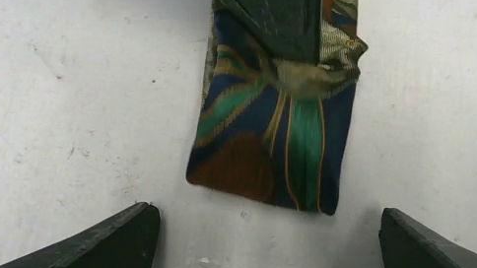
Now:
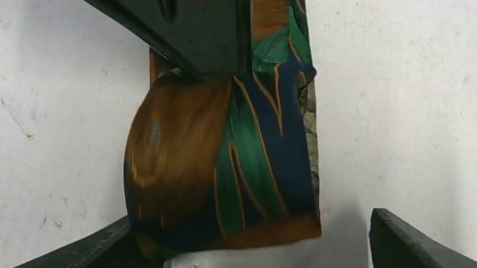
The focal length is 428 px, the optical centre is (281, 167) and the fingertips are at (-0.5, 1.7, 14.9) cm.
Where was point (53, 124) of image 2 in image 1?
[81, 67]
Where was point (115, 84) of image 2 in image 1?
[137, 30]
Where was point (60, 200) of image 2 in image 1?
[87, 133]
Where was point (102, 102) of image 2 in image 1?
[126, 47]
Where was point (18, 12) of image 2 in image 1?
out of view
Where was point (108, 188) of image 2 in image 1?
[131, 121]
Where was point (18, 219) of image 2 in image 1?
[48, 150]
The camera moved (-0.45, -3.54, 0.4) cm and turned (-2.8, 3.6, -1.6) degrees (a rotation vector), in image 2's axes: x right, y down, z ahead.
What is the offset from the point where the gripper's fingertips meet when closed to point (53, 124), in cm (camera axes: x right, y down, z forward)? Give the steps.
Match in image 1: (81, 67)
Lens distortion: small
Corrected for the turn = (81, 67) rotated by (2.8, -3.6, 1.6) degrees = (48, 35)
Disparity in y = 35 − 124 = -89 px
Pixels from centre = 35 − 167 = -132 px
Depth = (focal length × move down − pixels from centre × move ahead) / disparity = (428 × (-3.54) − (-132) × 0.4) / (-89) = (-1515.12 − (-52.8)) / (-89) = -1462.32 / (-89) = 16.4 cm
Right of the camera = (x − centre x) × depth / focal length = (53 − 281) × 16.4 / 428 = -8.7 cm
Down from the camera = (y − centre y) × depth / focal length = (124 − 167) × 16.4 / 428 = -1.6 cm
From the fingertips = (right, down, depth) − fingertips = (-8.7, -1.6, 16.4) − (-0.5, 1.7, 14.9) = (-8.2, -3.3, 1.5) cm
Between the fingers? no
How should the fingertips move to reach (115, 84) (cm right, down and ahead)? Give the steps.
Match in image 1: (137, 30)
Lens distortion: small
Corrected for the turn = (137, 30) rotated by (2.8, -3.6, 1.6) degrees = (108, -2)
Disparity in y = -2 − 84 = -86 px
Pixels from centre = -2 − 167 = -169 px
Depth = (focal length × move down − pixels from centre × move ahead) / disparity = (428 × (-3.54) − (-169) × 0.4) / (-86) = (-1515.12 − (-67.6)) / (-86) = -1447.52 / (-86) = 16.8 cm
Right of the camera = (x − centre x) × depth / focal length = (115 − 281) × 16.8 / 428 = -6.5 cm
Down from the camera = (y − centre y) × depth / focal length = (84 − 167) × 16.8 / 428 = -3.3 cm
From the fingertips = (right, down, depth) − fingertips = (-6.5, -3.3, 16.8) − (-0.5, 1.7, 14.9) = (-6.0, -5.0, 1.9) cm
Between the fingers? no
